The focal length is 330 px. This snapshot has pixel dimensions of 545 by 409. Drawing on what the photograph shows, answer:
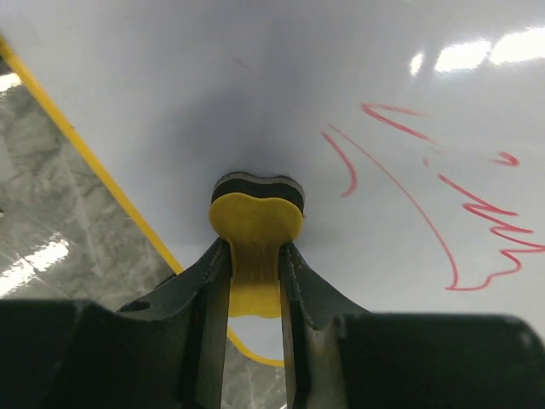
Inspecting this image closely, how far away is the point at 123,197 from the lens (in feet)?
0.52

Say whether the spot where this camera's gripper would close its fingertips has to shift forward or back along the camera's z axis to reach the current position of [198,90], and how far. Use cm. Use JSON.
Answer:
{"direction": "back", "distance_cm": 2.5}

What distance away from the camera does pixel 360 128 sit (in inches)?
5.08

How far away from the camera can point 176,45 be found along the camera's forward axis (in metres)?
0.11

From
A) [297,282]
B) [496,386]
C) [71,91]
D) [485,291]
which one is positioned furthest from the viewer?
[485,291]

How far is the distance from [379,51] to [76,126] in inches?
4.77

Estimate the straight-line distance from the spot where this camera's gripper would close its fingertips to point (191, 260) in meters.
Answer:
0.05

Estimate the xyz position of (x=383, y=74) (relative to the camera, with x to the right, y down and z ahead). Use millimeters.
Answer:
(39, -46, 114)

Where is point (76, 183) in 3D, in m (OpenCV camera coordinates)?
(-0.100, -0.012, 0.170)

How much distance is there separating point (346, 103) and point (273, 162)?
0.04 m

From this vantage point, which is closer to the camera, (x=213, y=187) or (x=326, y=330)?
(x=326, y=330)

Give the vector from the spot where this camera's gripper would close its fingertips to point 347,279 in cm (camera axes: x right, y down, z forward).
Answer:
(4.5, 1.9, 2.2)

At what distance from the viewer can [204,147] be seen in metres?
0.14

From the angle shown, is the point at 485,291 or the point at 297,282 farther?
the point at 485,291

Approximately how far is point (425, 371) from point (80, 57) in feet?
0.45

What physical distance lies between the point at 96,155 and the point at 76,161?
32 millimetres

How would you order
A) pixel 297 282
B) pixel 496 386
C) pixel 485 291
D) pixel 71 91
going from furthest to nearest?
pixel 485 291 → pixel 71 91 → pixel 297 282 → pixel 496 386

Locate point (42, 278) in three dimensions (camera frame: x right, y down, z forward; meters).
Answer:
(-0.124, 0.039, 0.178)

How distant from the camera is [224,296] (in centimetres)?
11.4

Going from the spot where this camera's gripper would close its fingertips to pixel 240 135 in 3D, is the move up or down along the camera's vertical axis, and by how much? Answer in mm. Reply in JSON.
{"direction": "up", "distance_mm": 46}

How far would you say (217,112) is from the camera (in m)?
0.13

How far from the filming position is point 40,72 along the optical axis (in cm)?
12.2

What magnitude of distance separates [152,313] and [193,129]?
0.281 ft

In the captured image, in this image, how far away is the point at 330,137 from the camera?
13.2 centimetres

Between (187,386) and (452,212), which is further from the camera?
(452,212)

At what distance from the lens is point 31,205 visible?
0.17 metres

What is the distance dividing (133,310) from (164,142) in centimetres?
8.3
